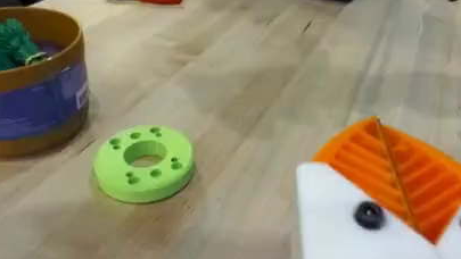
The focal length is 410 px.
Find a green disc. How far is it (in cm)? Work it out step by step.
Pixel: (134, 184)
Edge pixels: (93, 164), (194, 164)
Apparent size = 194 − 93 = 101 px
Real size ≈ 8.7 cm
Distance from the camera = focal length × real size / apparent size = 410 × 8.7 / 101 = 35.3 cm
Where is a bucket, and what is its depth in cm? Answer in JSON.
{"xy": [13, 110], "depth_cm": 35.4}
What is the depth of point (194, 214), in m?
0.355
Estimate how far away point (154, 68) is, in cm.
54.1
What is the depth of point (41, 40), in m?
0.442
